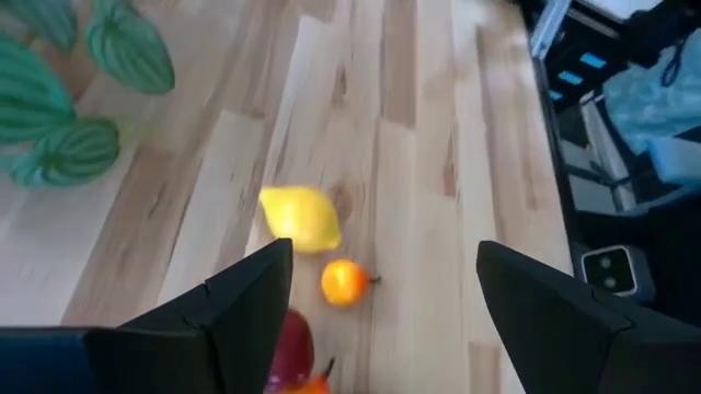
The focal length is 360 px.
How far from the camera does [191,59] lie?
0.289 meters

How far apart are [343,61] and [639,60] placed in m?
0.581

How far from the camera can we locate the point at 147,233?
22.6cm

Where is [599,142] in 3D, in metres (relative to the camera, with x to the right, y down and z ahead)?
(1.491, -0.347, 2.122)

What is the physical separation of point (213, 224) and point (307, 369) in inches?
4.51

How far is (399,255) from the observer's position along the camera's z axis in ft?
0.944

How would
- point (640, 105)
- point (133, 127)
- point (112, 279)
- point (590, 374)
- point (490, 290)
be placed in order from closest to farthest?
point (590, 374)
point (490, 290)
point (112, 279)
point (133, 127)
point (640, 105)

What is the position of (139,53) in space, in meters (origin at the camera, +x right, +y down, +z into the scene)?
(-0.122, -0.084, 0.201)

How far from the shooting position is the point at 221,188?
25.6 cm

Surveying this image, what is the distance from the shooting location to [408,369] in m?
0.253

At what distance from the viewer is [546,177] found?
15.65 inches

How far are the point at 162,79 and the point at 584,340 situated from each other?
0.246 m

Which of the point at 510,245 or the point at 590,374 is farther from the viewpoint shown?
the point at 510,245

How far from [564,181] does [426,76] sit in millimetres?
201

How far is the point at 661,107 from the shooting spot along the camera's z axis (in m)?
1.881

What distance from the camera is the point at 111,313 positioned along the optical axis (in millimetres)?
202

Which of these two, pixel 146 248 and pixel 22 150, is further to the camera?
pixel 146 248
